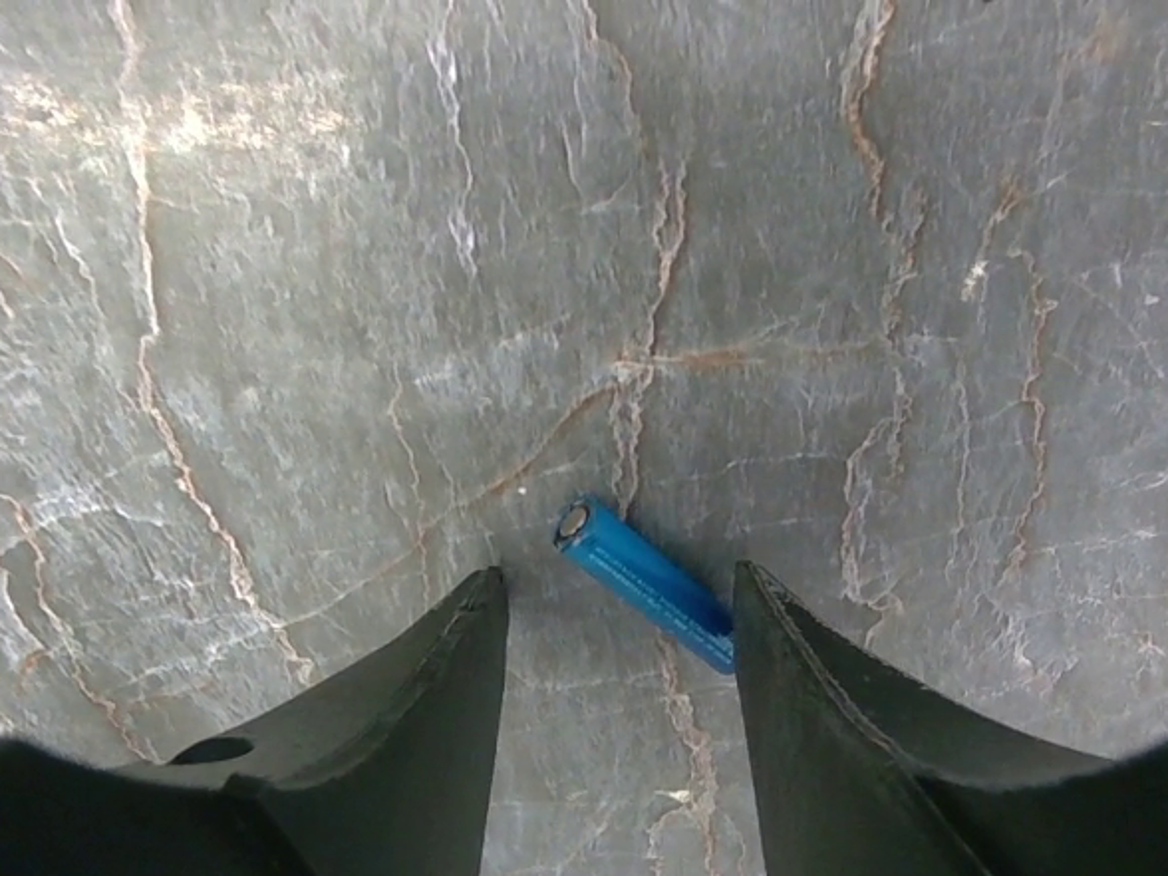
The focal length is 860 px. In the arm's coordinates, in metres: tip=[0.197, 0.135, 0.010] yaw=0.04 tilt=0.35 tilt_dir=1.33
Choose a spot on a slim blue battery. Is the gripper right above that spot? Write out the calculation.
Slim blue battery: pixel (596, 541)
Spot straight below the gripper: (617, 577)
Offset right in the image ≈ -0.003 m
Offset up in the image ≈ 0.013 m
Image right, in the arm's axes = (cos(yaw), sin(yaw)) = (cos(0.04), sin(0.04)) = (0.999, 0.040)
Image up, in the arm's axes = (-sin(yaw), cos(yaw)) = (-0.040, 0.999)
Move = offset right × image right + offset up × image up = -0.003 × (0.999, 0.040) + 0.013 × (-0.040, 0.999) = (-0.004, 0.013) m
New position = tip + move = (0.197, 0.135) + (-0.004, 0.013) = (0.193, 0.148) m
Distance to move = √((-0.004)² + 0.013²) = 0.014 m
Lined up (within 0.02 m)? 0.014 < 0.02, so yes
